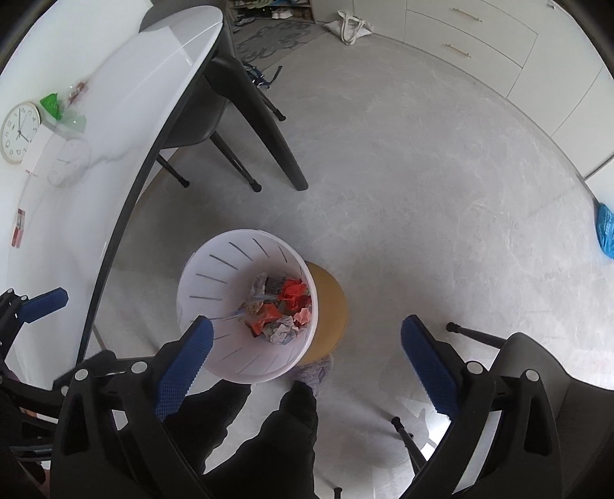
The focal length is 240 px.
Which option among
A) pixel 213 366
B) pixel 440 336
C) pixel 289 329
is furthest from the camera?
pixel 440 336

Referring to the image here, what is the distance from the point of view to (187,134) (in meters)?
0.571

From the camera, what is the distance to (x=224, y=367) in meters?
0.363

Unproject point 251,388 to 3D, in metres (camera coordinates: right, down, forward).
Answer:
(-0.219, 0.544, 0.822)

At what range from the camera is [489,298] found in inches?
28.89

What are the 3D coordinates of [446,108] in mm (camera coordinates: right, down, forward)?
(747, -772, 930)

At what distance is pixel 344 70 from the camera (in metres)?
1.086

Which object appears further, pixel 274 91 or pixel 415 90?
pixel 274 91

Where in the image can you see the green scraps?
[52,106]

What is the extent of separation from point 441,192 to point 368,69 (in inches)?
34.94

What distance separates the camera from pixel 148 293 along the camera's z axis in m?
0.994

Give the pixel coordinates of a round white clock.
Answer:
(19,133)

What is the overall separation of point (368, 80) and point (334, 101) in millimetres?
284

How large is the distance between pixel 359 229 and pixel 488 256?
570mm

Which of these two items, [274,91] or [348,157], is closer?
[348,157]

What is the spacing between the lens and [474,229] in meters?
0.800

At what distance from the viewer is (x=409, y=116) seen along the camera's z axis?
95.1 centimetres

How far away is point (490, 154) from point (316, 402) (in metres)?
1.367

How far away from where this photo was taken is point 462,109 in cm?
91.2
